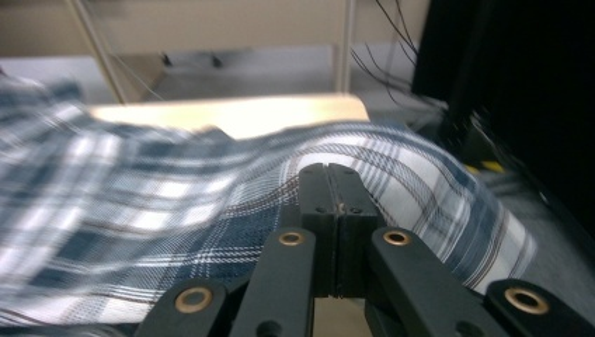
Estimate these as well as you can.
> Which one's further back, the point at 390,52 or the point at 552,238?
The point at 390,52.
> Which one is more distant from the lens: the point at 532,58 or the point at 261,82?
The point at 261,82.
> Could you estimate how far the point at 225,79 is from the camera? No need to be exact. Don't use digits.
One hundred ninety-nine centimetres.
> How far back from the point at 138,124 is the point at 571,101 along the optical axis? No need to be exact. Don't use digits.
Fifty-two centimetres.
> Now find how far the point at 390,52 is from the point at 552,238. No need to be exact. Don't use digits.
One hundred forty-eight centimetres.
